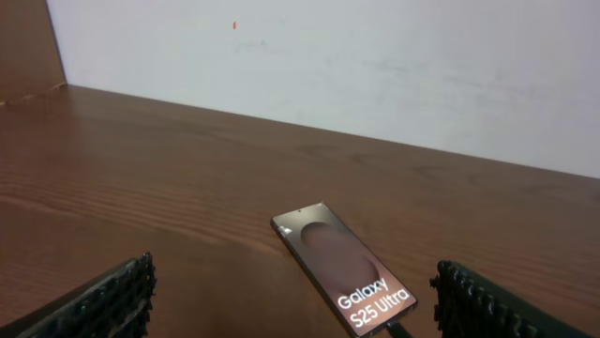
How much more must the gripper move forward for its fingers to be level with the phone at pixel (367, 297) in millimeters? Leave out the unit. Answer: 131
Which direction and how far sideways to align the fingertips with the phone in millimeters? Leave out the unit. Count left as positive. Answer: -62
image from the wrist: is it up or down to get on the phone Answer: down
